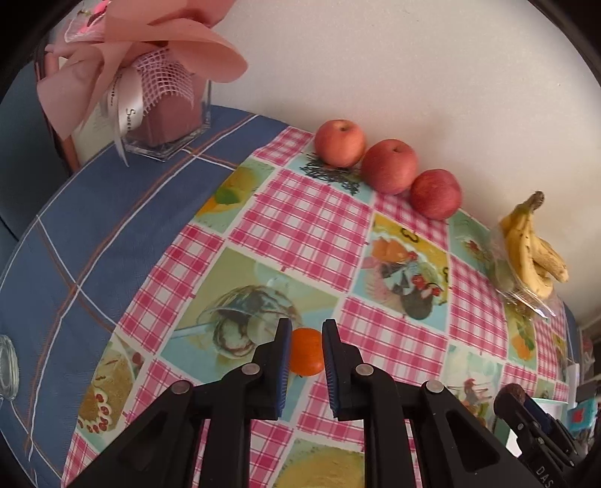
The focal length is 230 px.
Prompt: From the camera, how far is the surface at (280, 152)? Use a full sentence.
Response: In camera coordinates, the surface at (280, 152) has a depth of 29.3 centimeters.

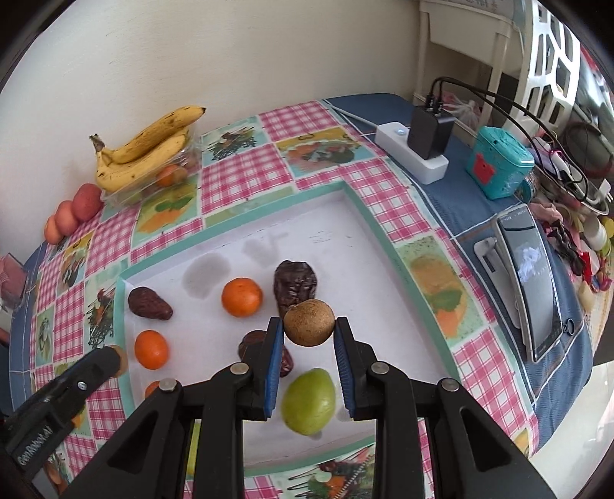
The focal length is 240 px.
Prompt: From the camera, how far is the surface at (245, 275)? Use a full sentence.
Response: In camera coordinates, the surface at (245, 275) has a depth of 23.1 centimeters.

